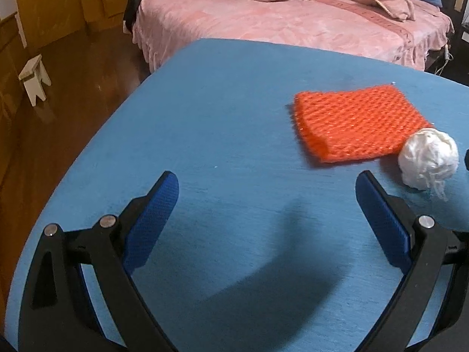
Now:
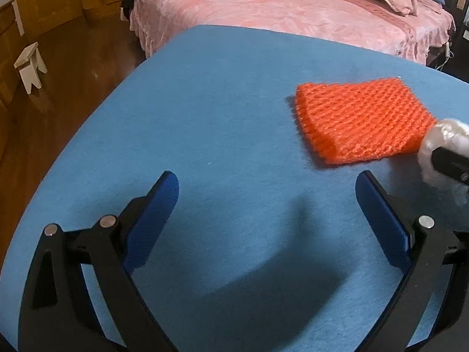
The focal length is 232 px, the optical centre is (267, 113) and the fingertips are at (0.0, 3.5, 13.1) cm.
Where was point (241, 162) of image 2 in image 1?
[240, 165]
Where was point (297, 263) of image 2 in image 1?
[294, 263]
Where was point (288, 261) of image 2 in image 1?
[285, 261]
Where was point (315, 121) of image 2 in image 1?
[311, 125]
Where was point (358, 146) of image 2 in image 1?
[349, 146]
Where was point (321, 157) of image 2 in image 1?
[316, 157]
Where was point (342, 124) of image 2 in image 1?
[335, 128]
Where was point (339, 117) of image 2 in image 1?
[333, 122]
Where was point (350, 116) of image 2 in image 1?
[344, 120]
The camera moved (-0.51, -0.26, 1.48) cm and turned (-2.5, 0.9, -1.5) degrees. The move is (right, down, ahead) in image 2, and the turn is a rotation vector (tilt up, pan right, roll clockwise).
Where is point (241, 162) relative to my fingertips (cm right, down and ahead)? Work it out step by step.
Match in image 1: (240, 165)
Lens distortion: small
With the camera's turn undone = (240, 165) rotated by (2.5, -0.9, 1.5) degrees = (235, 154)
Disparity in y = 154 - 162 = -8 px, too small to triangulate
Estimated depth ~ 17.8 cm
Right of the camera = (x - centre x) * depth / focal length = (241 - 267) * 17.8 / 232 = -2.0 cm
Down from the camera = (y - centre y) * depth / focal length = (162 - 113) * 17.8 / 232 = 3.8 cm
Offset = (right, down, depth) - fingertips = (-2.0, 3.8, 17.8) - (0.0, 3.5, 13.1) = (-2.0, 0.3, 4.7) cm
Would closing now pinch that exact spot? no
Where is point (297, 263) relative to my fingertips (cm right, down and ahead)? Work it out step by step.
Match in image 1: (294, 263)
Lens distortion: too large to triangulate
Estimated depth ~ 12.1 cm
Right of the camera ~ 1.9 cm
Down from the camera ~ 9.3 cm
Offset = (right, down, depth) - fingertips = (1.9, 9.3, 12.1) - (0.0, 3.5, 13.1) = (1.9, 5.8, -1.0) cm
Would closing now pinch that exact spot? no
